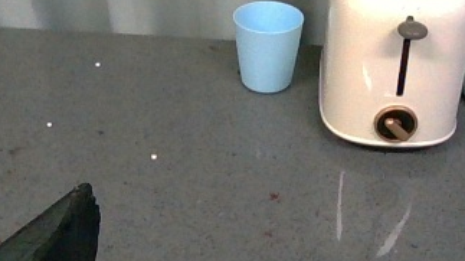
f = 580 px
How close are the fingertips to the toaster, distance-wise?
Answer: About 38.1 cm.
